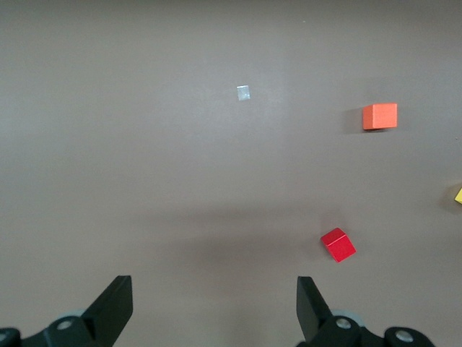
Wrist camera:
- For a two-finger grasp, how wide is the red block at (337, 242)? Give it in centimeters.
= 5
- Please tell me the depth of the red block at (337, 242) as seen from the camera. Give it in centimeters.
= 60
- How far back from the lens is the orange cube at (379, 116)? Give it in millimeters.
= 566
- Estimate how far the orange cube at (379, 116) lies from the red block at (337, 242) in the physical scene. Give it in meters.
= 0.28
